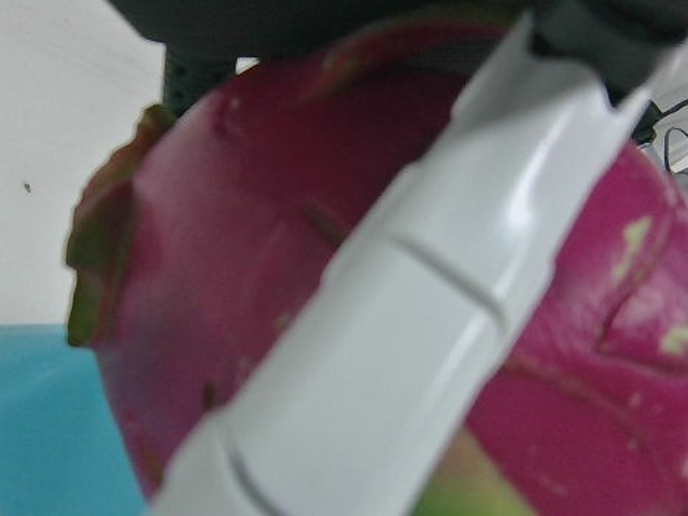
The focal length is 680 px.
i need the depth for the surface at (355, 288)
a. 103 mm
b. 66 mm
b
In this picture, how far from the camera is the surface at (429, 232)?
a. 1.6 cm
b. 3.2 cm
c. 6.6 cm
c
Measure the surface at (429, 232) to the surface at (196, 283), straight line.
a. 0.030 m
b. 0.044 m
b
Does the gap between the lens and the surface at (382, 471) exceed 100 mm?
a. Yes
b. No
b
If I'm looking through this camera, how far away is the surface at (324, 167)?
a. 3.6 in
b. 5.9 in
a
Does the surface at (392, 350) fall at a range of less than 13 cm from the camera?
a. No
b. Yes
b
